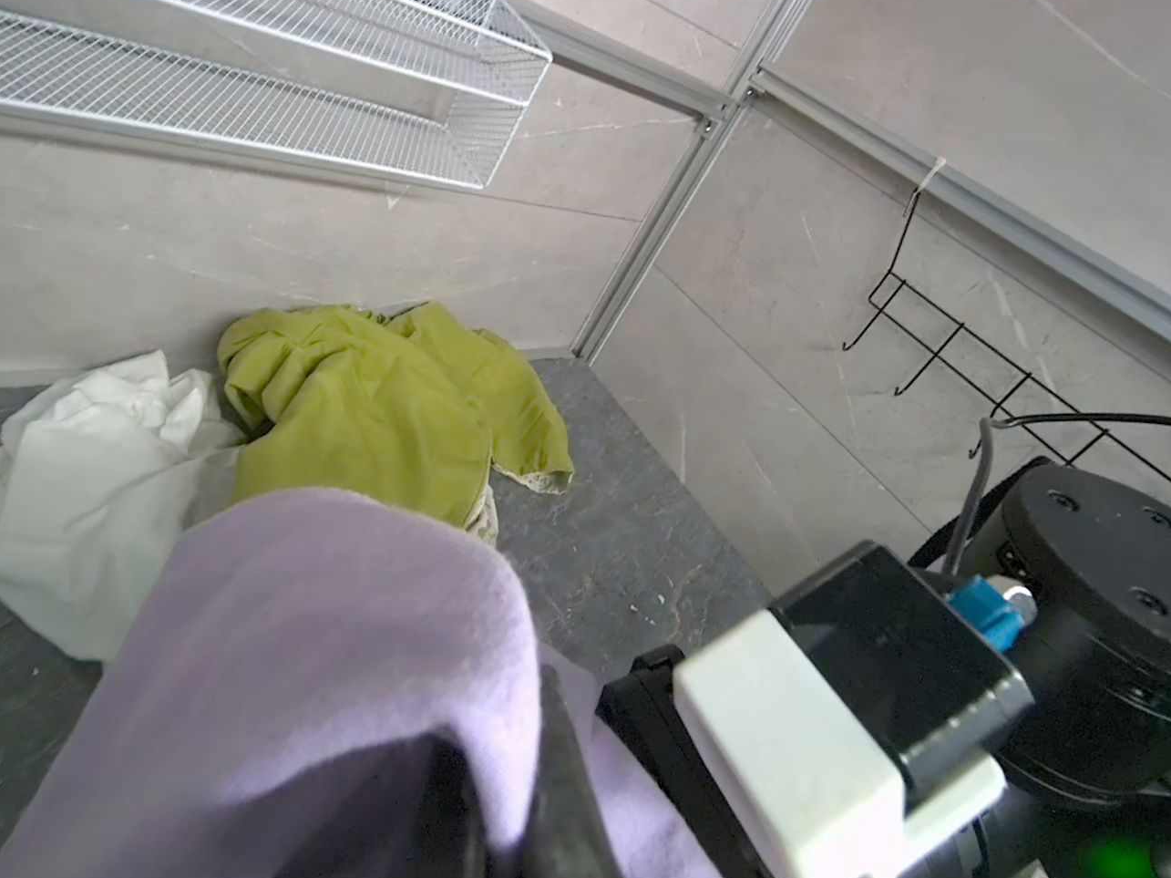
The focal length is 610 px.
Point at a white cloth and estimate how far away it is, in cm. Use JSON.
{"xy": [110, 466], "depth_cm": 48.4}
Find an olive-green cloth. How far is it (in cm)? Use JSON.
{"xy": [408, 401], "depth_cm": 62.5}
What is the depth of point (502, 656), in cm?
7.2
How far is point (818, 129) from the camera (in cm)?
78.3
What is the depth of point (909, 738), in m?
0.09
